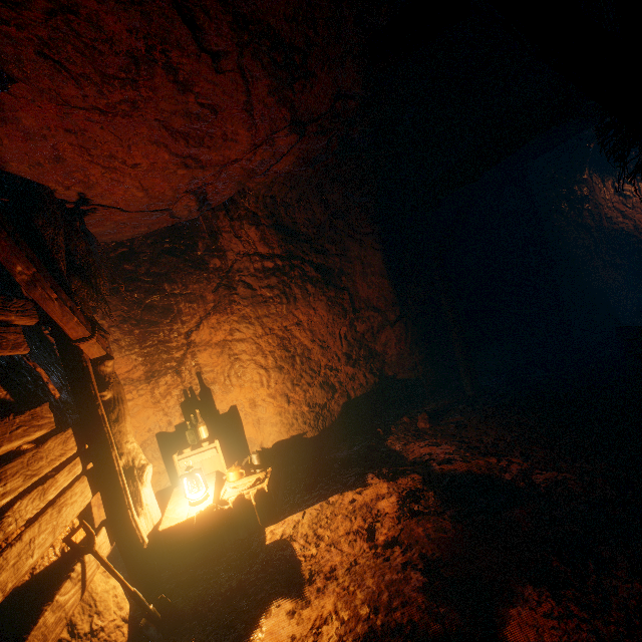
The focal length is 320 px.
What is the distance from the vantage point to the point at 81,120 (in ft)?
8.95

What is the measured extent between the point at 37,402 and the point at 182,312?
107 inches

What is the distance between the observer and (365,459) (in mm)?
5059

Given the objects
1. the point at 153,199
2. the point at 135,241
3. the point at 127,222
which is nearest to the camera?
the point at 153,199

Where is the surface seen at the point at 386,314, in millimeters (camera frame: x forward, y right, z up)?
(6445, 1319, 131)

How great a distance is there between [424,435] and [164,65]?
5.64 meters

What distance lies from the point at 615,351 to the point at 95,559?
864 centimetres

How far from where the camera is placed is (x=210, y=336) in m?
5.61

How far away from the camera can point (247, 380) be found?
5574mm

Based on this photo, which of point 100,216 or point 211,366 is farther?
point 211,366

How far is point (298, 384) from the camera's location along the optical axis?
582 cm

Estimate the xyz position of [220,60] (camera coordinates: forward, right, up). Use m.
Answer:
(2.38, -0.75, 1.93)

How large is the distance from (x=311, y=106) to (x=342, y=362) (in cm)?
433

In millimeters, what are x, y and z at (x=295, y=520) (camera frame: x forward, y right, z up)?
(3879, -309, -2406)

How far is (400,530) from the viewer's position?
3223 mm

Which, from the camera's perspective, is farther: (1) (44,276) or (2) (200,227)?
(2) (200,227)

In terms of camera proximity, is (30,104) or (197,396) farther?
(197,396)

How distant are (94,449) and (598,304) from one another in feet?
32.6

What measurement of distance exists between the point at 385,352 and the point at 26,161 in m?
5.98

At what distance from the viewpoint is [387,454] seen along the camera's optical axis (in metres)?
5.11

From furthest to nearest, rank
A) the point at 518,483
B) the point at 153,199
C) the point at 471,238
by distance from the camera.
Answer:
the point at 471,238, the point at 153,199, the point at 518,483

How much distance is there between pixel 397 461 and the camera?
15.9ft

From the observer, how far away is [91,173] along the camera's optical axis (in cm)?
333
